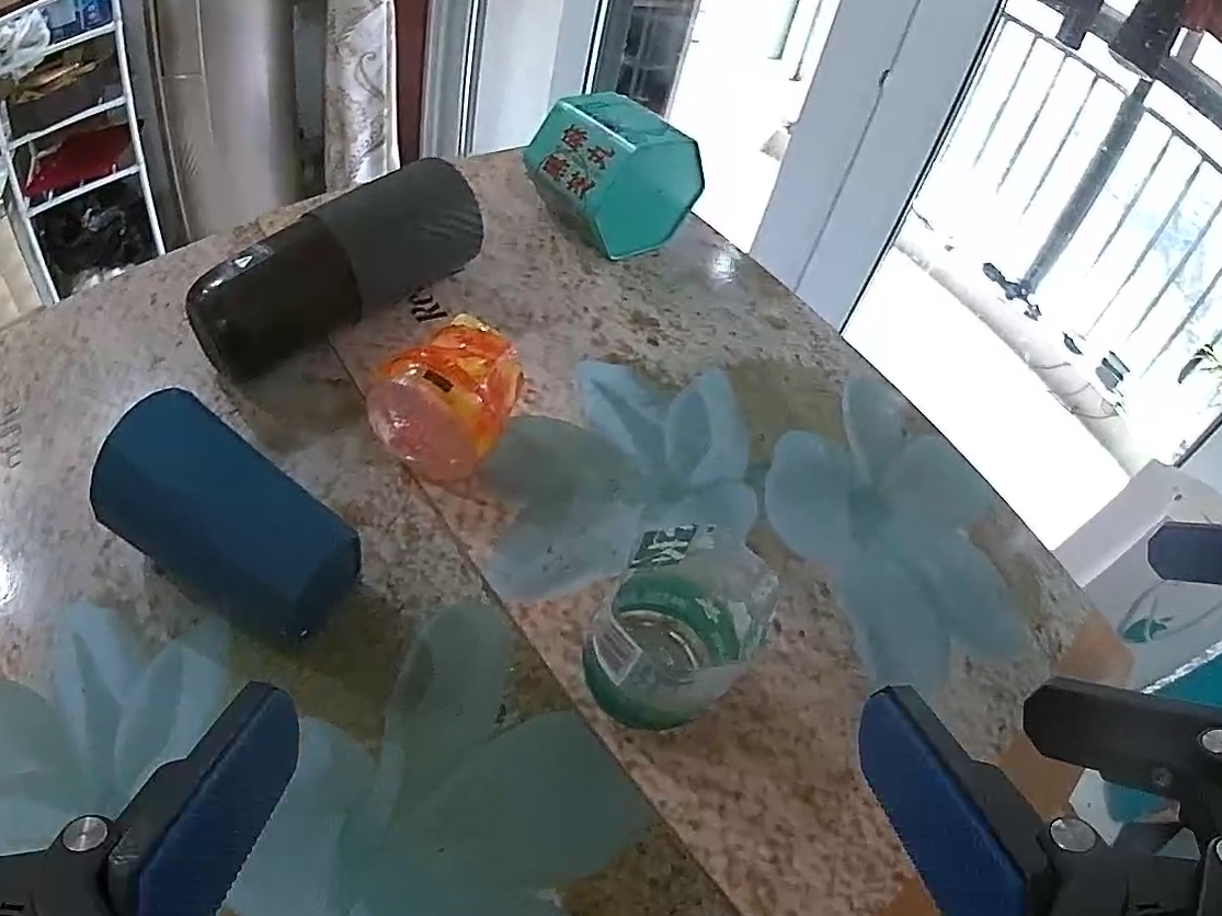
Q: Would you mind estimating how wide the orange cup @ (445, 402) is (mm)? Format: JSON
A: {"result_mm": 63}
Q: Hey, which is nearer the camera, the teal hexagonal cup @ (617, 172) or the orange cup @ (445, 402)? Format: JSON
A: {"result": "orange cup"}
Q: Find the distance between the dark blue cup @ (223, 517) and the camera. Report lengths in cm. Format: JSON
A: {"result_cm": 24.1}
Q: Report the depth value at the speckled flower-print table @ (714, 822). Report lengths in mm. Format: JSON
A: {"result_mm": 266}
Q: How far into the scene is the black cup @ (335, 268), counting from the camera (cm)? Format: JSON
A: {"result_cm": 33.8}
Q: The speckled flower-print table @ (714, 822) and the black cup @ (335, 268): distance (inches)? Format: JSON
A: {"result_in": 13.3}
